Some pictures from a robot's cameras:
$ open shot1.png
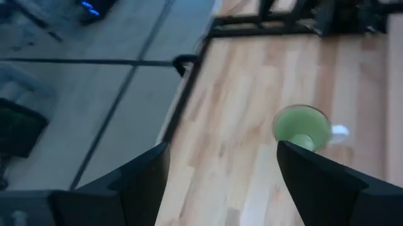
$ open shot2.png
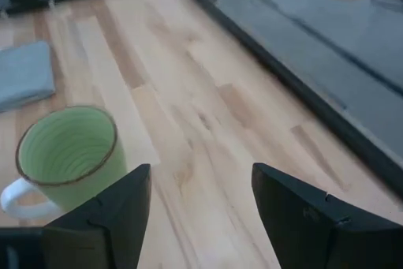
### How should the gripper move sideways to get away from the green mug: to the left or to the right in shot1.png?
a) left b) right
a)

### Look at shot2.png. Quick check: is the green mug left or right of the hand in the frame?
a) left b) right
a)

